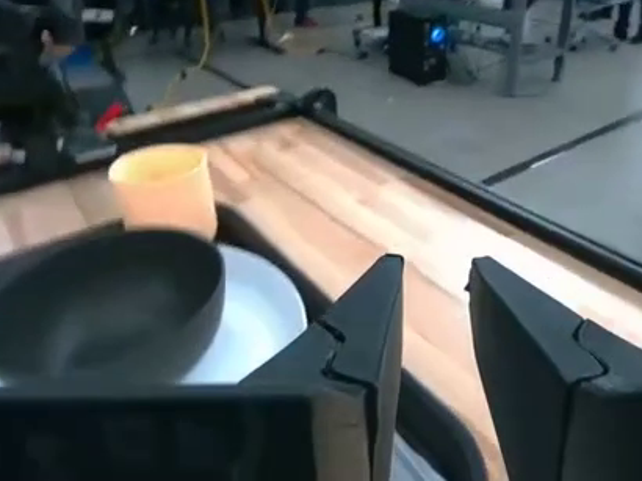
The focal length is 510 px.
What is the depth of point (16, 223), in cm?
56.6
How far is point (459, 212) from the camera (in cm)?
58.8
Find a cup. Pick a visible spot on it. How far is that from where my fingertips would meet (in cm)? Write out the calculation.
Where the fingertips would meet: at (448, 285), depth ≈ 10.9 cm
Cup: at (163, 188), depth ≈ 44.4 cm
Ahead = object depth - fingertip depth = 44.4 - 10.9 = 33.5 cm
Right of the fingertips ≈ -21.5 cm
Down from the fingertips ≈ -2.7 cm
Total distance = sqrt(ahead^2 + right^2 + down^2) = sqrt(33.5^2 + (-21.5)^2 + (-2.7)^2) = 39.9 cm
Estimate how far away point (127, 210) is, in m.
0.45
